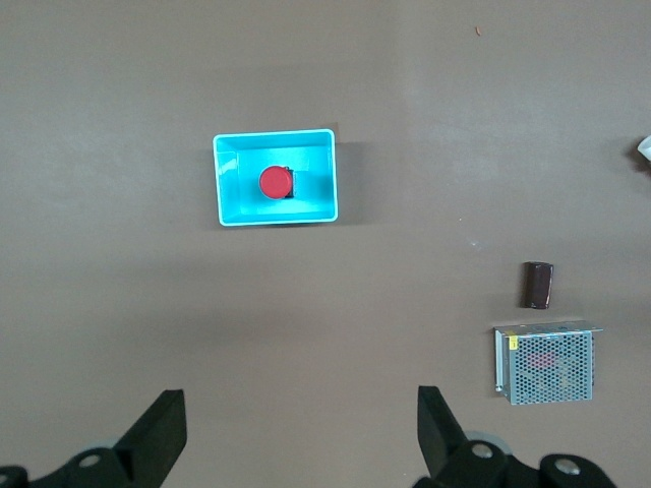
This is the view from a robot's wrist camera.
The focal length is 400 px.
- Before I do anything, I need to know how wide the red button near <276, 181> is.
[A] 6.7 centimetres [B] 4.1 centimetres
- [B]
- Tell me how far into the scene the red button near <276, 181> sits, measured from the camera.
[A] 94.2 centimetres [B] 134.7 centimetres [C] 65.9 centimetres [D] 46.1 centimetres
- [D]
